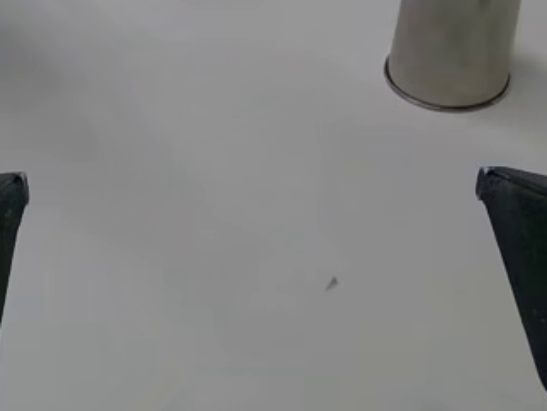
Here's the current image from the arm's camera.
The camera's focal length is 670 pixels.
- nearest pick (the point at 542,248, the point at 104,109): The point at 542,248
- which nearer the point at 342,258 or the point at 525,218: The point at 525,218
- distance camera to the point at 315,311: 23.9 cm
- the point at 486,145 ↔ the point at 104,109 distance: 17.3 cm
- camera range to the point at 486,145: 29.6 cm
- camera-to-point at 439,17 distance: 28.6 cm
- the point at 315,311 to the point at 542,248 straight line: 15.1 cm
